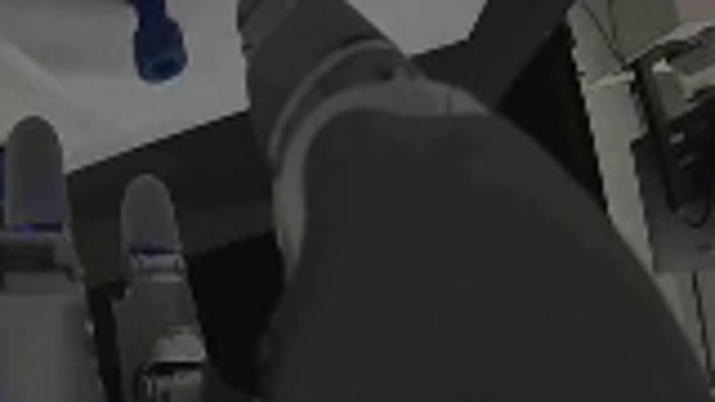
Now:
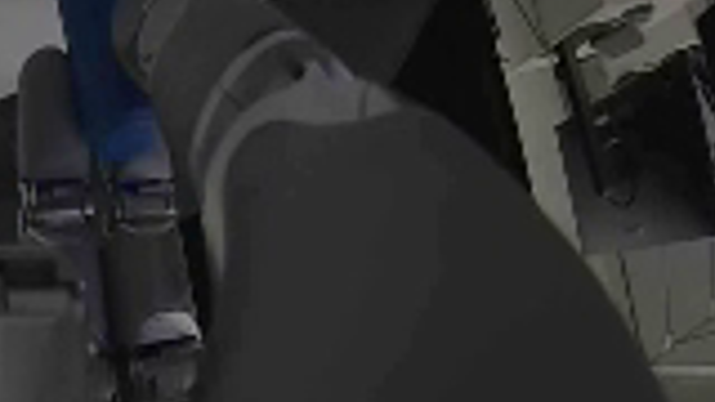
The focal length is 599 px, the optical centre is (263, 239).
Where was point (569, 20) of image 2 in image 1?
[647, 37]
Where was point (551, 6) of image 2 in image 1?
[629, 24]
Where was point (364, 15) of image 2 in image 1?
[477, 68]
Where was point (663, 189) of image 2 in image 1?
out of view
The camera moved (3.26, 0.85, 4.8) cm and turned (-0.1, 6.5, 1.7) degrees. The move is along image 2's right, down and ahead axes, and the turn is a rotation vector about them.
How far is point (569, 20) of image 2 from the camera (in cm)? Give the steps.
Match in image 1: (647, 37)
Lens distortion: too large to triangulate
Depth by eye ≈ 137.6 cm
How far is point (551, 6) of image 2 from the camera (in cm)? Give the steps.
Match in image 1: (629, 24)
Lens distortion: too large to triangulate
Depth by eye ≈ 140.5 cm
